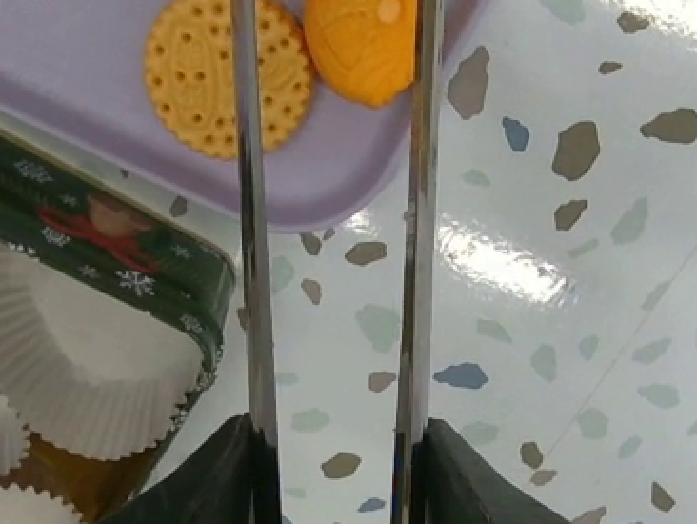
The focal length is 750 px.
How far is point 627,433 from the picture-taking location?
286 mm

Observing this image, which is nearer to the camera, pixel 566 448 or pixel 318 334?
pixel 318 334

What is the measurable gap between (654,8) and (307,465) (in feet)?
0.644

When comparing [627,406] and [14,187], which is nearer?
[14,187]

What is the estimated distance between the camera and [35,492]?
25.2 centimetres

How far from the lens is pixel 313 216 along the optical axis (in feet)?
0.786

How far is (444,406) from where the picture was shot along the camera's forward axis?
27.9 centimetres

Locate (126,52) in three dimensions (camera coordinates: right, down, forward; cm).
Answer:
(-6.4, -6.0, 22.2)

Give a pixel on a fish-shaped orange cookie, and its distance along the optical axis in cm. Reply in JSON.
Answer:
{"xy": [370, 12], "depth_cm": 20.5}

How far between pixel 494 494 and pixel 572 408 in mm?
195

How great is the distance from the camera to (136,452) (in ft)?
0.788

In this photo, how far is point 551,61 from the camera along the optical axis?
0.754 feet

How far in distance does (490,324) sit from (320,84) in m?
0.102

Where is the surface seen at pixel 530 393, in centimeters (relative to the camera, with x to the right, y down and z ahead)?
(6.8, 4.9, 27.7)

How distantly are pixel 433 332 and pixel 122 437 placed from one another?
0.112 meters

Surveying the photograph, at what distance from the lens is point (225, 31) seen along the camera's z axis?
0.212 metres

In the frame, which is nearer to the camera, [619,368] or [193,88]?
[193,88]

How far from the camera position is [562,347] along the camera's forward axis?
27.0 cm
